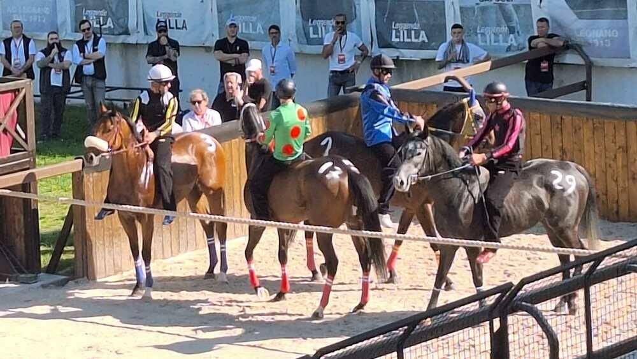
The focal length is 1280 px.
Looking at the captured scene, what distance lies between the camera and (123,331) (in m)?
11.7

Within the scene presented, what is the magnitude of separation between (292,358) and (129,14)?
14.3 meters

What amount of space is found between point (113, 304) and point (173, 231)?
182 cm

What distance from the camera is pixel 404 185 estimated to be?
1093 cm

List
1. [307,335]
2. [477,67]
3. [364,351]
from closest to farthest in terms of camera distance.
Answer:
[364,351]
[307,335]
[477,67]

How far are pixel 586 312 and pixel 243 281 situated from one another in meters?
6.68

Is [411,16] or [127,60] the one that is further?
[127,60]

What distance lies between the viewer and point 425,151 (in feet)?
36.4

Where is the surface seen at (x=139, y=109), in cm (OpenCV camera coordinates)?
(-180, -71, 1291)

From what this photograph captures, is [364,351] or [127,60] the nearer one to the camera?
[364,351]

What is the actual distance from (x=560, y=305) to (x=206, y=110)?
276 inches

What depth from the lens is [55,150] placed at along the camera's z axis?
2033cm

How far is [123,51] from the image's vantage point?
2411cm

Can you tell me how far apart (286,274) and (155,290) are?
4.51 ft

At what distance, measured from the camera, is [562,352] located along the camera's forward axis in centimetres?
820

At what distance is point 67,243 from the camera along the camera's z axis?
14828mm

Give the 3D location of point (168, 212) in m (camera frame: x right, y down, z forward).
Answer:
(-1.32, 0.29, 11.24)

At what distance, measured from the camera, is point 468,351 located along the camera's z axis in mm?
8453

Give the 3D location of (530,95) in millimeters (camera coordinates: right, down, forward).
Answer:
(3069, -1209, 18562)

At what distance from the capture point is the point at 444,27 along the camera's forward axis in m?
19.8

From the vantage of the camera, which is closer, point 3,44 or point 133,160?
point 133,160

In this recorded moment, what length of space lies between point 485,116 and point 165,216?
3566mm

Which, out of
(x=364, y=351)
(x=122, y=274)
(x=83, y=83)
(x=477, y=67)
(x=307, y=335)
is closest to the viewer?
(x=364, y=351)
